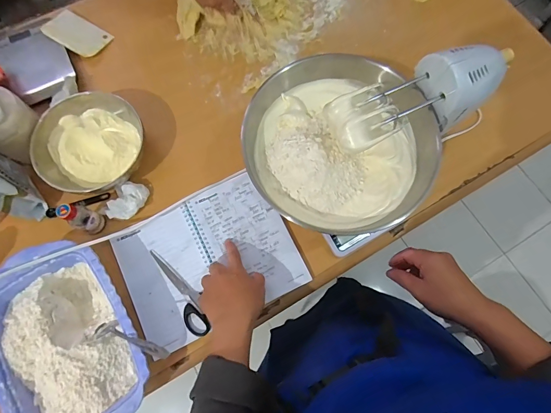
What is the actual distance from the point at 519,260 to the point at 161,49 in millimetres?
1557

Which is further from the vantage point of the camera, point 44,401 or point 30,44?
point 30,44

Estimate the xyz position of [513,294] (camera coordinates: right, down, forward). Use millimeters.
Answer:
(929, 344, 1291)

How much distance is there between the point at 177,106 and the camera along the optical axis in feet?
2.019

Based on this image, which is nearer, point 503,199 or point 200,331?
point 200,331

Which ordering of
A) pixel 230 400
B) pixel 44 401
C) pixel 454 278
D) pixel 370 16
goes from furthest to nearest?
pixel 370 16 → pixel 44 401 → pixel 454 278 → pixel 230 400

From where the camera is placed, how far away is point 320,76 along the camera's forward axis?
521mm

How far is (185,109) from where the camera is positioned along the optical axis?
2.018 feet

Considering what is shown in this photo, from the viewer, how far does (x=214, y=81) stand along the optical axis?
63.3 centimetres

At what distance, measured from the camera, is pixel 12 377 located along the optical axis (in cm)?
43.7

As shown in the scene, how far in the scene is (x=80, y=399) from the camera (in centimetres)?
42.9

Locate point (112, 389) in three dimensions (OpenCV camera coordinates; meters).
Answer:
(-0.219, 0.247, 0.445)

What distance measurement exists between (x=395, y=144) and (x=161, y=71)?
1.497 ft

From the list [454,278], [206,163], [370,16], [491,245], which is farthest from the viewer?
[491,245]

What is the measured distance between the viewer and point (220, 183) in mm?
567

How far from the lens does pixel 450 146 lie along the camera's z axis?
0.609m

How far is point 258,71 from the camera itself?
0.635 meters

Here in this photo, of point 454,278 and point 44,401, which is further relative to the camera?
point 44,401

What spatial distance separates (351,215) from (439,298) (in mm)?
149

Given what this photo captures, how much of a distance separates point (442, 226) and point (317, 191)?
3.967ft

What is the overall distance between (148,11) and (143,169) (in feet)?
1.149

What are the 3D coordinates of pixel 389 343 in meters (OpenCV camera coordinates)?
(0.123, 0.148, 0.358)

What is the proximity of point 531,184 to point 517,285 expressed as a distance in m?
0.412
